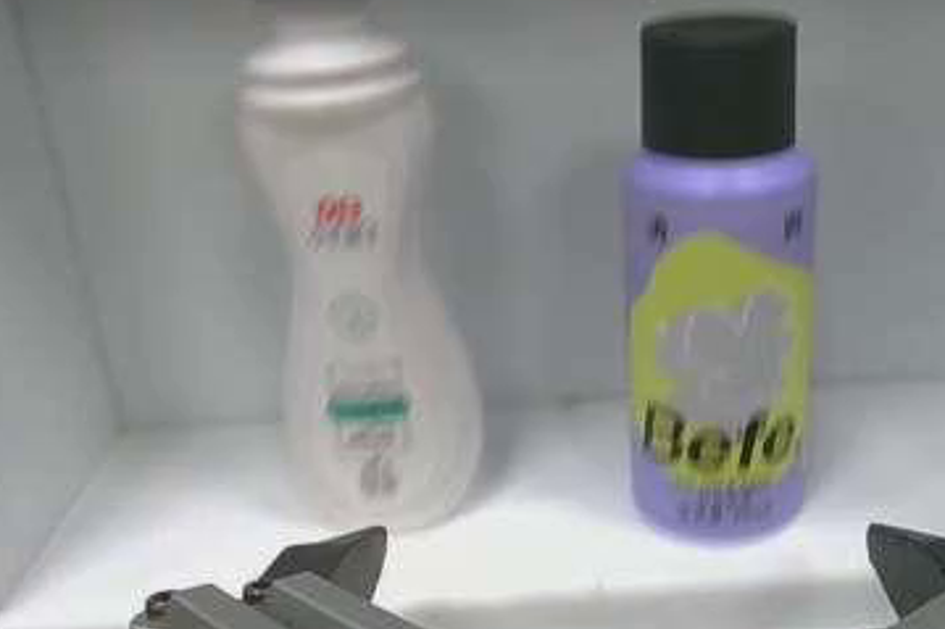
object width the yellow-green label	42 millimeters
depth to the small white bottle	216 millimeters
